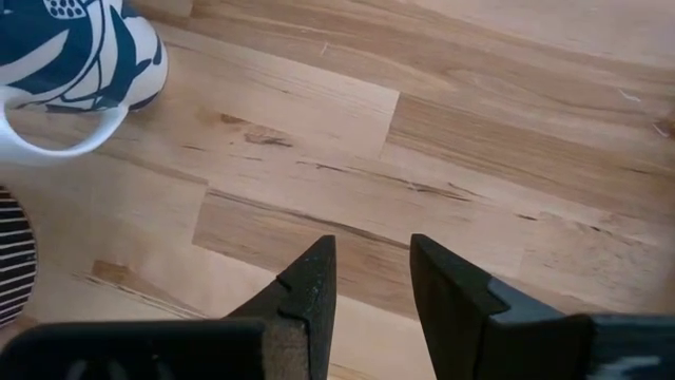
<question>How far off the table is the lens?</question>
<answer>The camera is at 8.5 inches.</answer>
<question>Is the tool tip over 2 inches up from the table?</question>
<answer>Yes</answer>
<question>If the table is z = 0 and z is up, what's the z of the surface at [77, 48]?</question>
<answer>It's 3.0 inches up.</answer>
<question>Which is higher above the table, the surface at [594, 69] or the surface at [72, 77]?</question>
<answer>It's the surface at [72, 77].</answer>
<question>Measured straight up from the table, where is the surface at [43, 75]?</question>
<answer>Its height is 3.3 inches.</answer>
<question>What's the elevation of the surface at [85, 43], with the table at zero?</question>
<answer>Its height is 2.9 inches.</answer>
